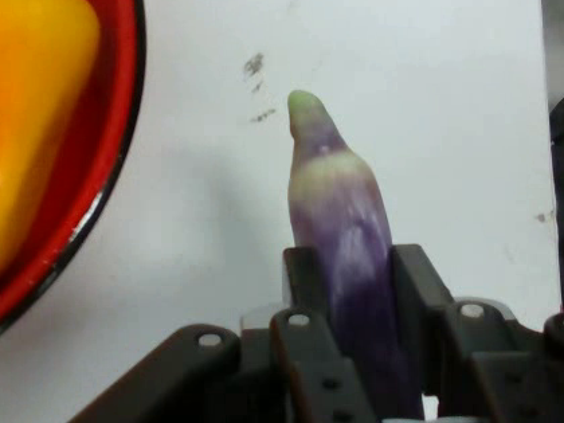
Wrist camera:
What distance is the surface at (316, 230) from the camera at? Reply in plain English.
The surface at (316, 230) sits about 0.194 m away.
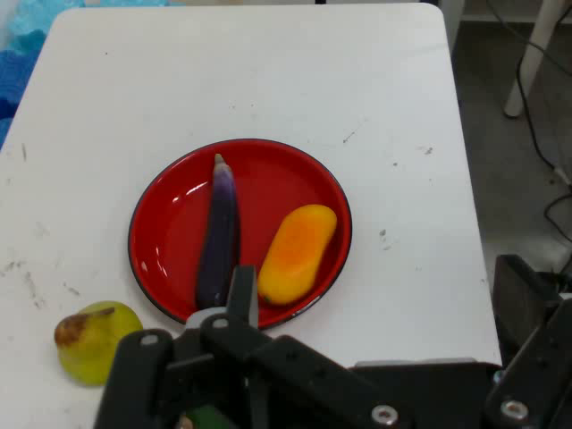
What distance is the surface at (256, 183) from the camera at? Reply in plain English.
The surface at (256, 183) sits about 0.633 m away.
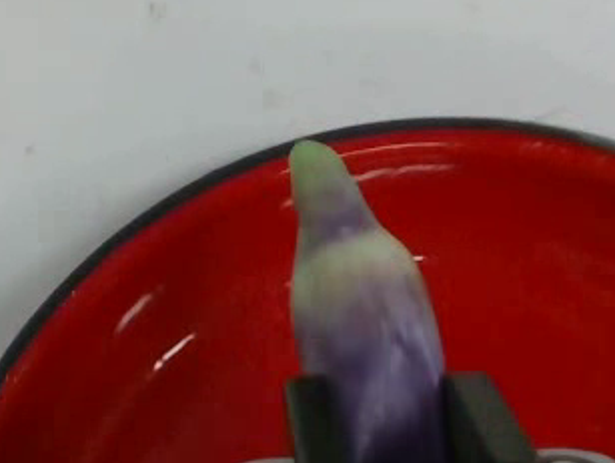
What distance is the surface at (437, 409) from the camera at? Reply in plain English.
The surface at (437, 409) sits about 0.189 m away.
